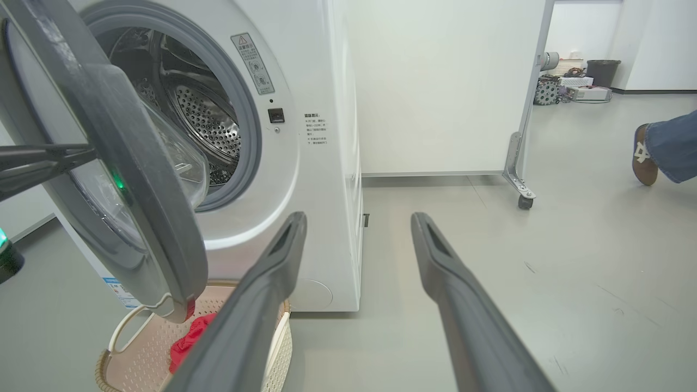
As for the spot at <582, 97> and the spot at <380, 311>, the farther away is the spot at <582, 97>.
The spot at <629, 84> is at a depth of 84 inches.
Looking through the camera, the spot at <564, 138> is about 54 inches away.
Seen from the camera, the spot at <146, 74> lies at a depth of 23 inches.
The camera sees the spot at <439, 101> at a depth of 34 inches.
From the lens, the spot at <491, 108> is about 34 inches away.
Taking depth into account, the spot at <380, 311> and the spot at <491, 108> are 28 inches apart.
